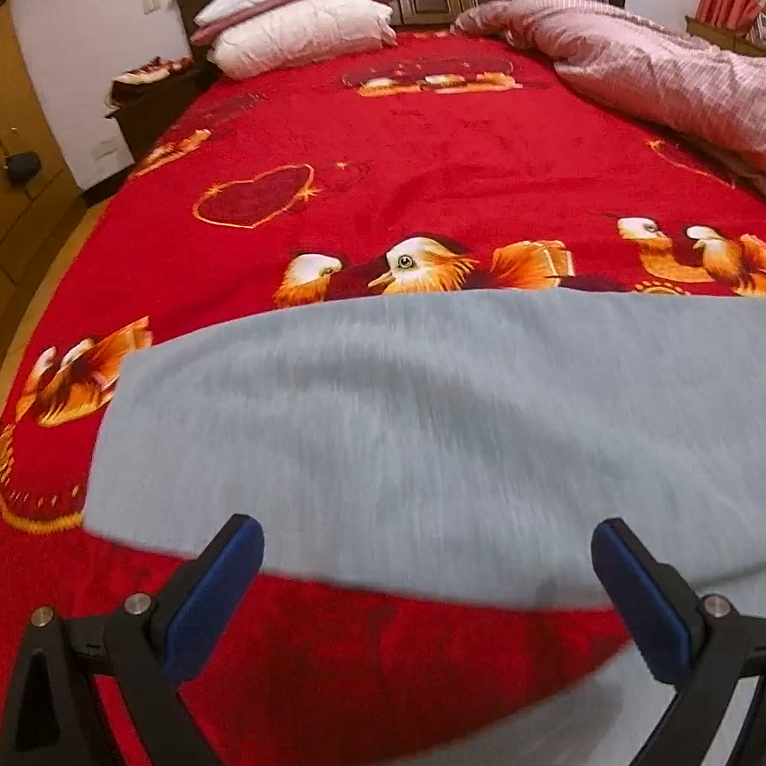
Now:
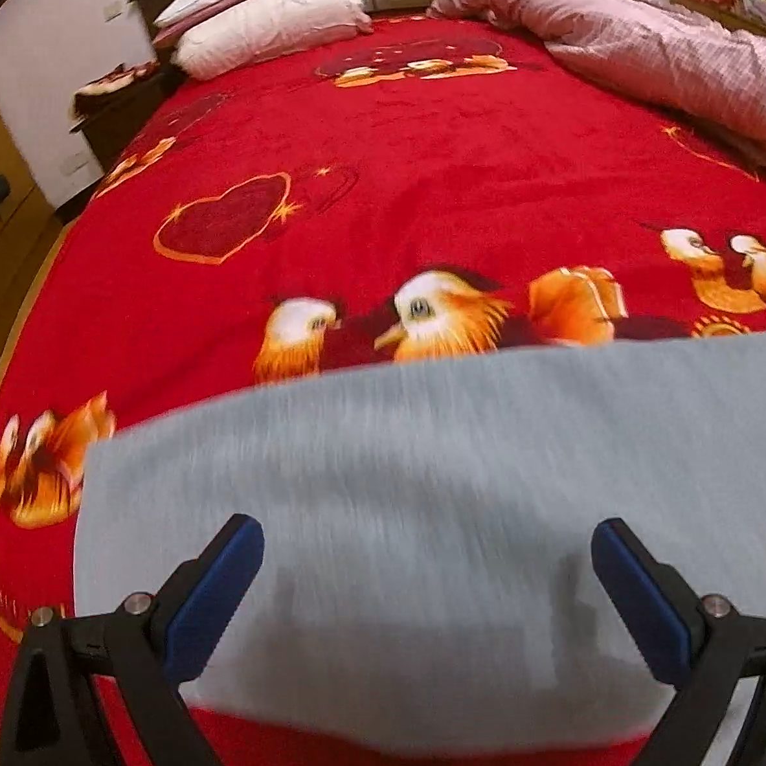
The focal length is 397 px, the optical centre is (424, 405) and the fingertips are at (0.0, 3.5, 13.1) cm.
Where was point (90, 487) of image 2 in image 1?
[122, 387]
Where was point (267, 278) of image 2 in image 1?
[289, 240]
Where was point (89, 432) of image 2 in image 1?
[127, 346]
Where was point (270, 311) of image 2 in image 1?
[289, 262]
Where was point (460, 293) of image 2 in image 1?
[438, 253]
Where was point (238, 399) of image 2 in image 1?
[258, 317]
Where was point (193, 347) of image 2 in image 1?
[225, 285]
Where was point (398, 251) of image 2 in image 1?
[395, 224]
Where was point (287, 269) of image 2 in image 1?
[305, 234]
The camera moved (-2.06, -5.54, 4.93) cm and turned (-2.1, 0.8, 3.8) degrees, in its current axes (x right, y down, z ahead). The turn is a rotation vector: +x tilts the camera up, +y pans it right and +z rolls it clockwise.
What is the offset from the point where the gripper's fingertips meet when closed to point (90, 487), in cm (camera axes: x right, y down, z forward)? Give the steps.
Same point in image 1: (122, 387)
Lens distortion: too large to triangulate
Depth by eye: about 16.9 cm
Right of the camera: about -19.8 cm
Down from the camera: about 4.9 cm
From the fingertips = (right, down, depth) - fingertips = (-19.8, 4.9, 16.9) - (0.0, 3.5, 13.1) = (-19.8, 1.4, 3.8) cm
Is that point where the fingertips would close? no
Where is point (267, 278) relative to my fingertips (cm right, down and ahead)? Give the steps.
Same point in image 1: (289, 240)
Lens distortion: too large to triangulate
Depth by eye: about 23.7 cm
Right of the camera: about -10.3 cm
Down from the camera: about -8.3 cm
From the fingertips = (right, down, depth) - fingertips = (-10.3, -8.3, 23.7) - (0.0, 3.5, 13.1) = (-10.3, -11.8, 10.6) cm
Is that point where the fingertips would close? no
